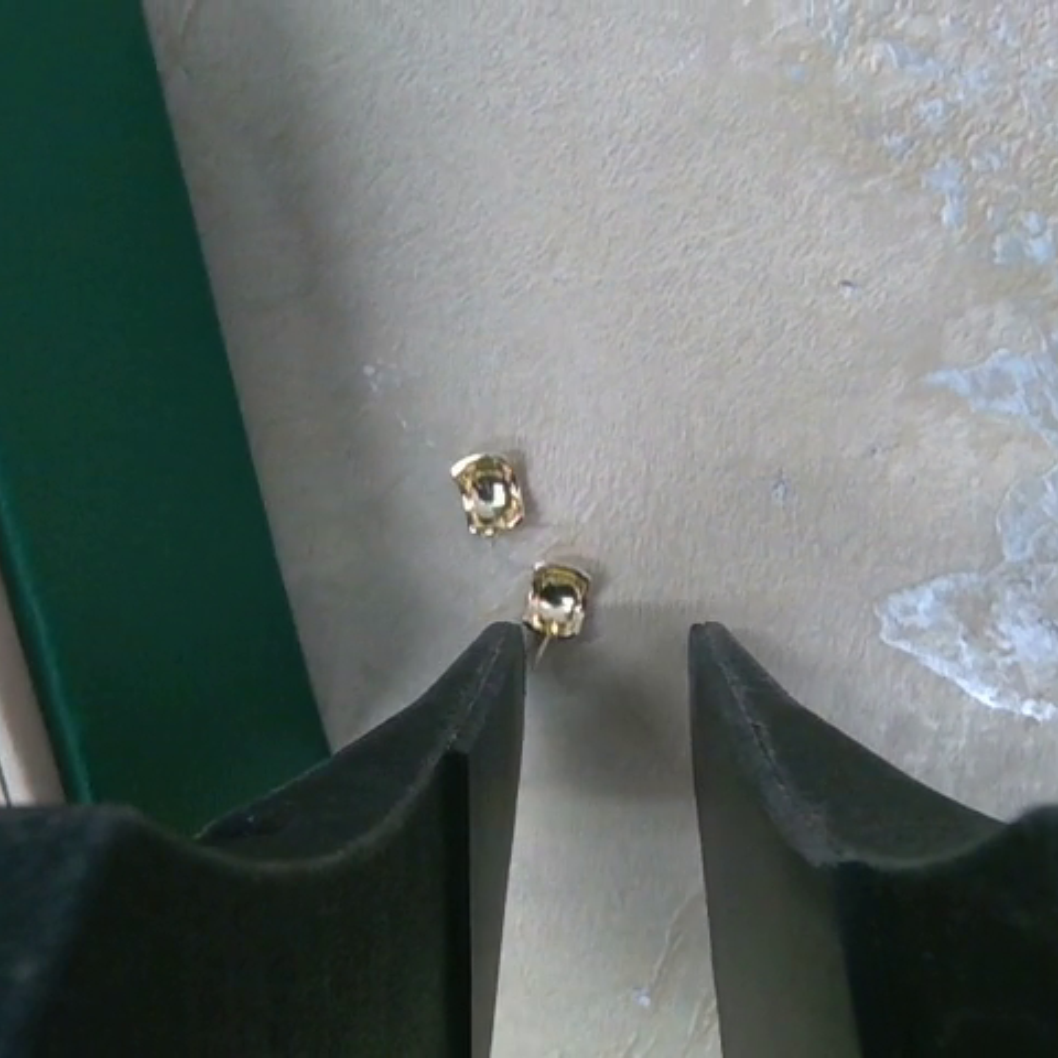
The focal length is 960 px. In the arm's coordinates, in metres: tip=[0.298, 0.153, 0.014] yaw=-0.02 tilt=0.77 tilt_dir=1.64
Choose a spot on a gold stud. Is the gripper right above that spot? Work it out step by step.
Gold stud: pixel (556, 596)
Where the gripper would land: (608, 634)
Gap right in the image ≈ -0.009 m
Gap up in the image ≈ 0.006 m
Image right, in the arm's axes = (cos(yaw), sin(yaw)) = (cos(-0.02), sin(-0.02)) = (1.000, -0.020)
Image up, in the arm's axes = (-sin(yaw), cos(yaw)) = (0.020, 1.000)
Move = gap right × image right + gap up × image up = -0.009 × (1.000, -0.020) + 0.006 × (0.020, 1.000) = (-0.009, 0.006) m
Target = tip + move = (0.298, 0.153) + (-0.009, 0.006) = (0.289, 0.159) m
Length of the move = √((-0.009)² + 0.006²) = 0.011 m
Lined up (within 0.02 m)? 0.011 < 0.02, so yes
